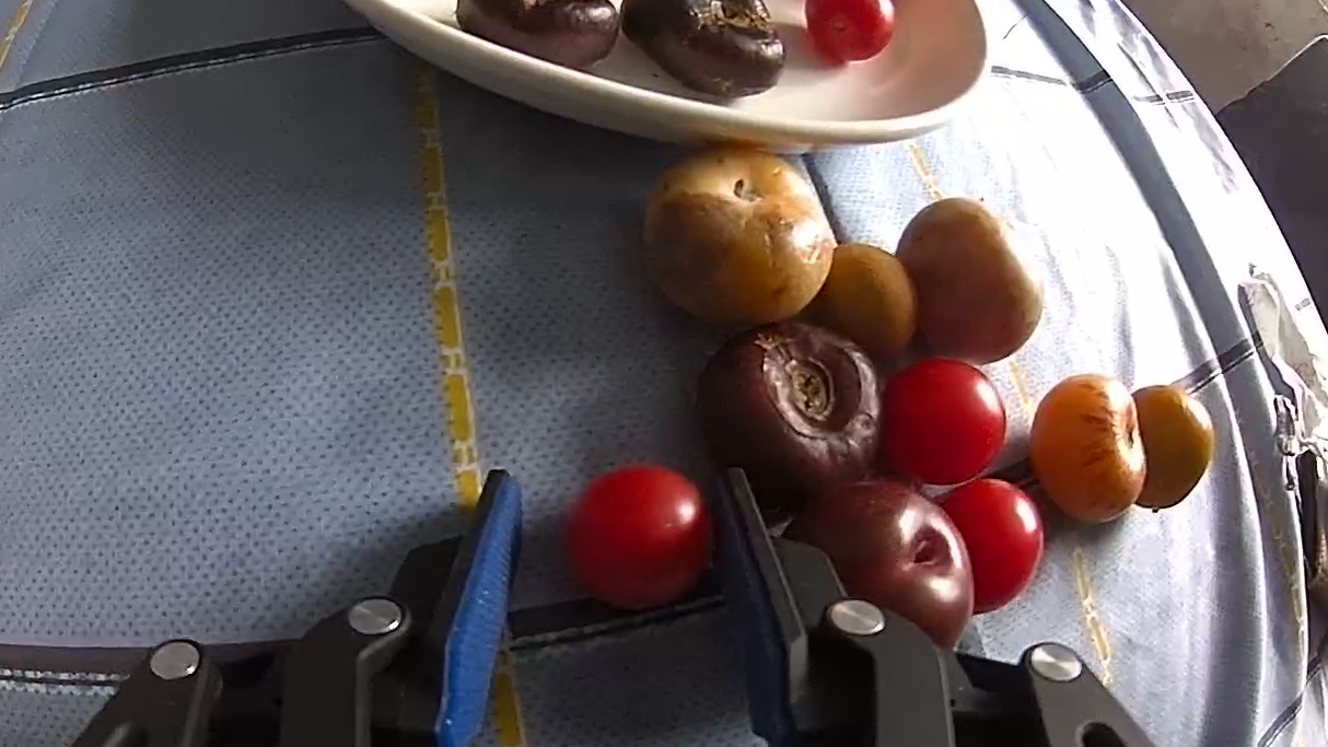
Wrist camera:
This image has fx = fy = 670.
To fit around the red tomato at (x=637, y=525), the fingers should spread 25 millimeters.
From the viewpoint of this photo, the red fruit at (x=941, y=407) is 133 millimeters away.
